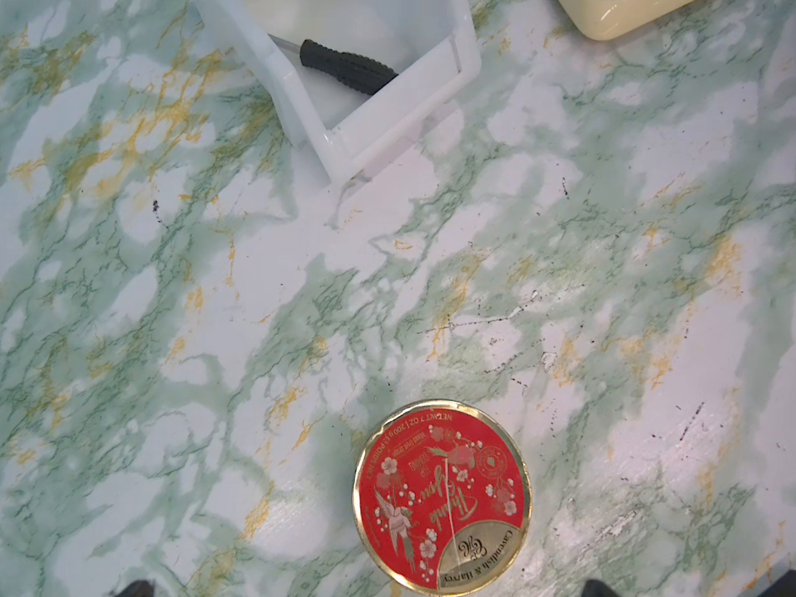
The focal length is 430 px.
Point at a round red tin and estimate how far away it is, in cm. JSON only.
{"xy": [441, 486], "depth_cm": 23.9}
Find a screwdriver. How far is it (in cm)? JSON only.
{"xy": [351, 67], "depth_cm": 29.5}
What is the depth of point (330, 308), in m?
0.294
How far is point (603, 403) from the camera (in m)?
0.278
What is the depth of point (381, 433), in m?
0.243
